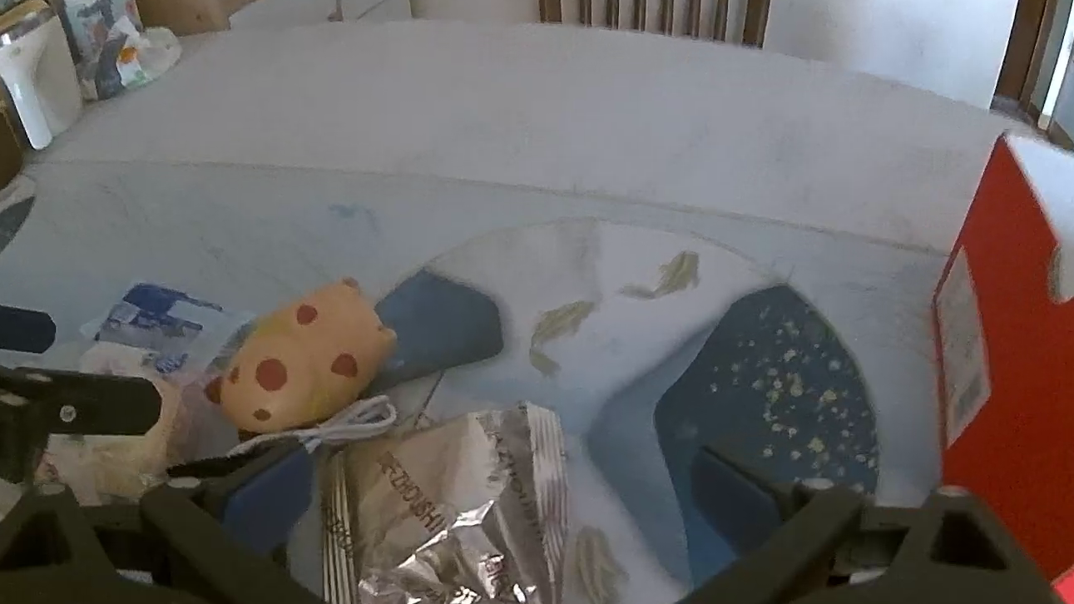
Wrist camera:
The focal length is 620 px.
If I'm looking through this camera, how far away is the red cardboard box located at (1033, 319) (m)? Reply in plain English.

In camera coordinates, the red cardboard box located at (1033, 319) has a depth of 0.16 metres.

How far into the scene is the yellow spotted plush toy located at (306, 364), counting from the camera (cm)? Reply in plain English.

The range from the camera to the yellow spotted plush toy located at (306, 364) is 23 centimetres.

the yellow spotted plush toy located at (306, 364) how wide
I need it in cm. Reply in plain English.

To fit around the yellow spotted plush toy located at (306, 364), the fingers should spread 5 centimetres.

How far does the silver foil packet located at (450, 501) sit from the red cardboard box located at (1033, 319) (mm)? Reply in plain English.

Going straight from the red cardboard box located at (1033, 319) to the silver foil packet located at (450, 501) covers 217 millimetres.

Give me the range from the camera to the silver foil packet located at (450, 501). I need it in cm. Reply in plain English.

The silver foil packet located at (450, 501) appears at a camera distance of 18 centimetres.

